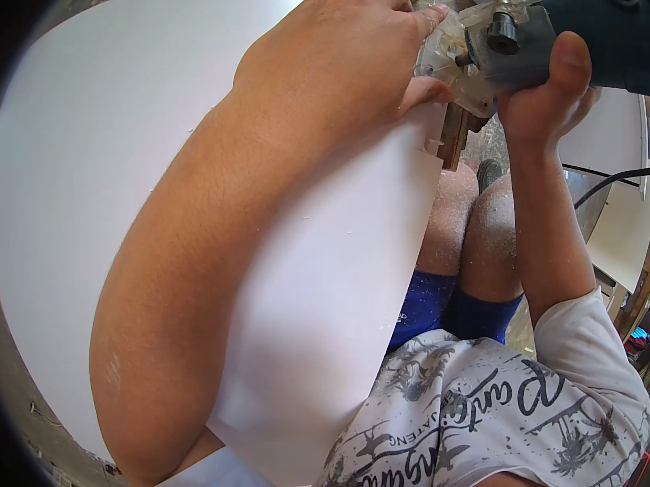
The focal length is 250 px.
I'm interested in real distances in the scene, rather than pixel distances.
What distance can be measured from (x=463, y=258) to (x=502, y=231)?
0.288ft

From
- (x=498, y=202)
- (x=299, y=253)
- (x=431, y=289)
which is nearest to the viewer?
(x=299, y=253)

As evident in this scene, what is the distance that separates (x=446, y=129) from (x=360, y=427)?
0.978 ft

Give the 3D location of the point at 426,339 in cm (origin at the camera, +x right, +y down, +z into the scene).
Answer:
(17.0, 16.6, 38.0)

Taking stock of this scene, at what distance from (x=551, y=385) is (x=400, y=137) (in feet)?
0.877

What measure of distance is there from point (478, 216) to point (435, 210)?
0.069 metres

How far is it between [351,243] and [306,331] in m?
0.081

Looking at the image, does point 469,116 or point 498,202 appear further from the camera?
point 498,202

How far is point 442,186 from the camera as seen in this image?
35.1 centimetres

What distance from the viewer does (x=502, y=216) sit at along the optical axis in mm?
288

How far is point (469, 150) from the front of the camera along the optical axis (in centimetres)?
65.6

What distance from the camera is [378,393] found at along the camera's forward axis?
0.787 ft

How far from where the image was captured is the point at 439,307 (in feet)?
1.244

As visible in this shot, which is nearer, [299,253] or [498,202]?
[299,253]

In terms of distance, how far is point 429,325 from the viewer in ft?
1.299

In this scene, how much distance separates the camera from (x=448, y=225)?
1.135 feet

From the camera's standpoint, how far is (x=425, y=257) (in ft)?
1.167

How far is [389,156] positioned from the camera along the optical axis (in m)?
0.163

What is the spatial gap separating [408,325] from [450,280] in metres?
0.104

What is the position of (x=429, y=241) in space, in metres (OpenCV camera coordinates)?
(0.156, -0.003, 0.353)

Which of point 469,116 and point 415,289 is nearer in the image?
point 469,116

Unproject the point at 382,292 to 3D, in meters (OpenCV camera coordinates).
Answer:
(0.047, 0.041, 0.201)

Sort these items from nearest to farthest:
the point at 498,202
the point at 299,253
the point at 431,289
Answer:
the point at 299,253, the point at 498,202, the point at 431,289
